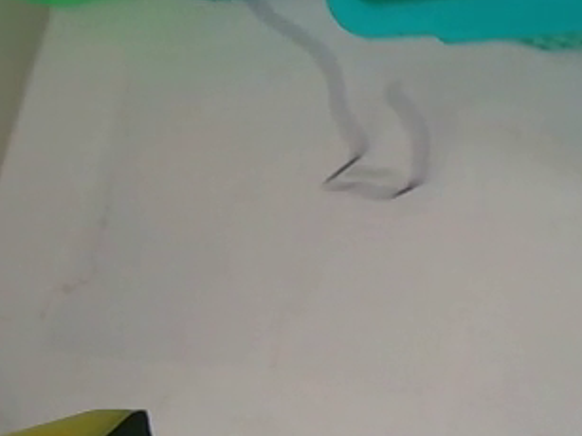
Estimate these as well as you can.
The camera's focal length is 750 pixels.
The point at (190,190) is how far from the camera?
Approximately 501 mm
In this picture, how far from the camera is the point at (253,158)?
Approximately 463 mm
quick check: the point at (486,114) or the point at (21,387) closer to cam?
The point at (486,114)
